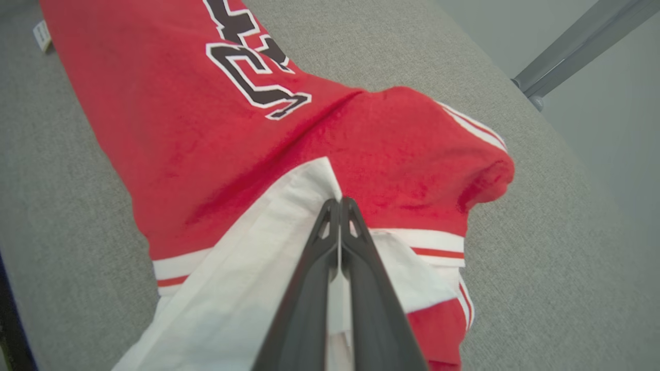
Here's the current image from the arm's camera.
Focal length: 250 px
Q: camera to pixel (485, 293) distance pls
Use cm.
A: Approx. 17.0 centimetres
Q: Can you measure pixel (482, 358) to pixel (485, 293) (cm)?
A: Approx. 3.9 centimetres
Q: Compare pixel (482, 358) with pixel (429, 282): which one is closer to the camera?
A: Pixel (429, 282)
